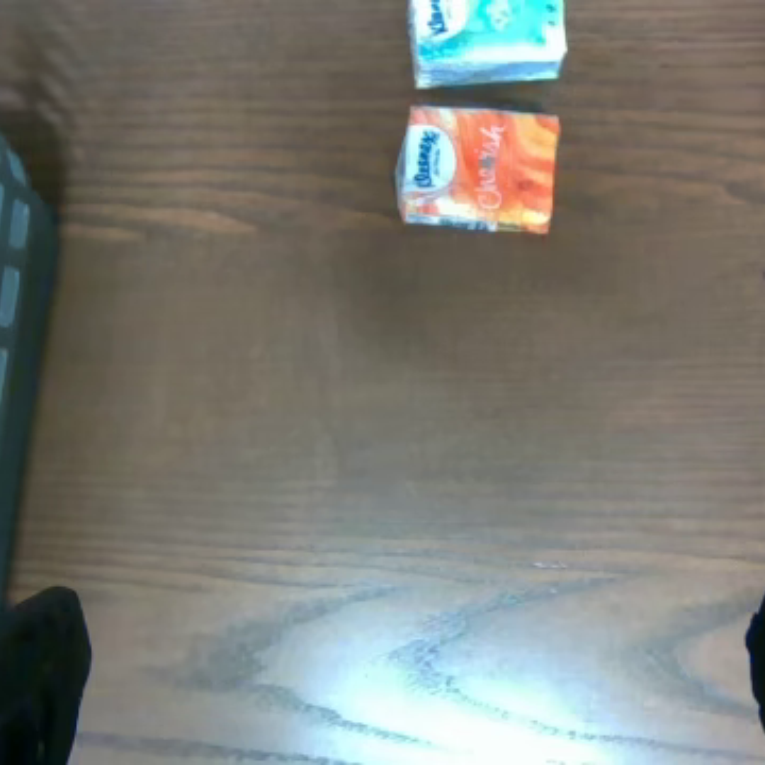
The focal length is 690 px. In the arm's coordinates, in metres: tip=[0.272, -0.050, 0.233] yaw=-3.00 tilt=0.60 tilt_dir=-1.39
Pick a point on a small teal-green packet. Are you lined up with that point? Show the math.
Small teal-green packet: pixel (483, 41)
Going straight down, the gripper lands at: (422, 524)
Error right in the picture ≈ 0.029 m
Error up in the picture ≈ 0.231 m
Picture right, in the arm's axes = (cos(yaw), sin(yaw)) = (cos(-3.00), sin(-3.00)) = (-0.990, -0.141)
Picture up, in the arm's axes = (-sin(yaw), cos(yaw)) = (0.141, -0.990)
Move = error right × picture right + error up × picture up = 0.029 × (-0.990, -0.141) + 0.231 × (0.141, -0.990) = (0.004, -0.233) m
Target = tip + move = (0.272, -0.050) + (0.004, -0.233) = (0.276, -0.283) m
Length of the move = √(0.004² + (-0.233)²) = 0.233 m
Lined up (within 0.02 m)? 0.233 ≥ 0.02, so no
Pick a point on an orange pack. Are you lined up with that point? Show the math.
Orange pack: pixel (479, 151)
Going straight down, the gripper lands at: (422, 524)
Error right in the picture ≈ 0.026 m
Error up in the picture ≈ 0.176 m
Picture right, in the arm's axes = (cos(yaw), sin(yaw)) = (cos(-3.00), sin(-3.00)) = (-0.990, -0.141)
Picture up, in the arm's axes = (-sin(yaw), cos(yaw)) = (0.141, -0.990)
Move = error right × picture right + error up × picture up = 0.026 × (-0.990, -0.141) + 0.176 × (0.141, -0.990) = (-0.001, -0.178) m
Target = tip + move = (0.272, -0.050) + (-0.001, -0.178) = (0.271, -0.228) m
Length of the move = √((-0.001)² + (-0.178)²) = 0.178 m
Lined up (within 0.02 m)? 0.178 ≥ 0.02, so no
